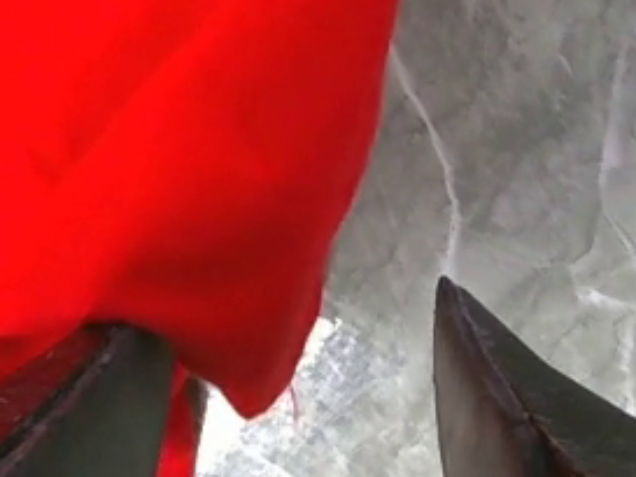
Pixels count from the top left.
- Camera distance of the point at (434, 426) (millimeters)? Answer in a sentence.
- The distance from the camera to the point at (434, 426) is 185 mm.
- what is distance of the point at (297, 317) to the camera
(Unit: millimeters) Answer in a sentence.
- The distance between the lens and the point at (297, 317) is 160 mm.
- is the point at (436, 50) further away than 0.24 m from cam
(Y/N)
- N
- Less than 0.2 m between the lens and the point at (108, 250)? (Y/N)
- Y
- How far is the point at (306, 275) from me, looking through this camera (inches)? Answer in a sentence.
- From the lens, the point at (306, 275) is about 6.2 in away.
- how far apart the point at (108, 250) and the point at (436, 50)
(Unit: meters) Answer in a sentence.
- The point at (108, 250) and the point at (436, 50) sit about 0.067 m from each other.
